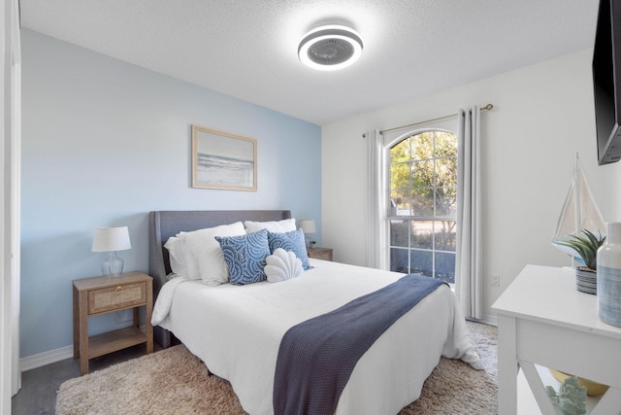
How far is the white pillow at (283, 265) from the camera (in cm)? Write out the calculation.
Opposite edges: (263, 269), (303, 269)
Physical size ≈ 33.5 cm
Apparent size = 303 - 263 = 40 px
Focal length ≈ 290 px
Depth = focal length · physical size / apparent size = 290 · 33.5 / 40 = 242.9 cm
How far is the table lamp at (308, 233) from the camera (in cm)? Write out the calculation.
Opposite edges: (307, 219), (310, 247)
Physical size ≈ 38.5 cm
Apparent size = √((310 - 307)² + (247 - 219)²) = 28 px
Depth = focal length · physical size / apparent size = 290 · 38.5 / 28 = 398.8 cm
